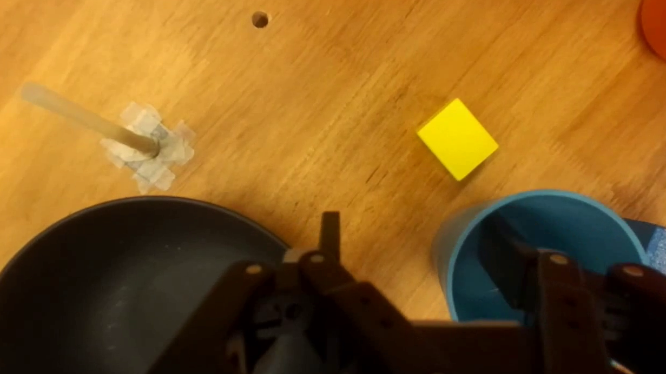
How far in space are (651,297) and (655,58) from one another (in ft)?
0.64

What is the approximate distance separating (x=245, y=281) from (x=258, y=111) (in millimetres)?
146

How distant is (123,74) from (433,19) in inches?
7.24

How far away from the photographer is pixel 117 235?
0.20 metres

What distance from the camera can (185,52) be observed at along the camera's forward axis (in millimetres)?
233

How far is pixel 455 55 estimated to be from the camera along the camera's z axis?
23.2 cm

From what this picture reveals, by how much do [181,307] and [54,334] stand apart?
0.06m

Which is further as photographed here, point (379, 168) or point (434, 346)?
point (379, 168)

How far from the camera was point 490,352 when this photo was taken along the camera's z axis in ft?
0.28

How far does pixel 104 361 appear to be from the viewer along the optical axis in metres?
0.23

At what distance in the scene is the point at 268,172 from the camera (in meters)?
0.24

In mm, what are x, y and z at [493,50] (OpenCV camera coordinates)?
(94, -80, 231)

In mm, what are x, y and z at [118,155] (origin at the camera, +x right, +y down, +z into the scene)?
(-127, -18, 237)

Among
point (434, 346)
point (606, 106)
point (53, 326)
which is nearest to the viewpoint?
point (434, 346)

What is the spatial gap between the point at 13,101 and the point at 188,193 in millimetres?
115

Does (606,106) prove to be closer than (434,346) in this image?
No

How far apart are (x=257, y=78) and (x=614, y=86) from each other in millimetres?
209

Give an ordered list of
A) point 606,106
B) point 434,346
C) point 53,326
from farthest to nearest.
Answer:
point 606,106 → point 53,326 → point 434,346

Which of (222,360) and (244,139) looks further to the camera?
(244,139)

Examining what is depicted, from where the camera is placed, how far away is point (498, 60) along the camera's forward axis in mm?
231

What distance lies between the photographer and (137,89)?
0.772 feet

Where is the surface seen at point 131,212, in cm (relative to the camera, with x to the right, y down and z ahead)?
(-9.2, 1.2, 18.3)

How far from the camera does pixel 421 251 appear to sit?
240 mm
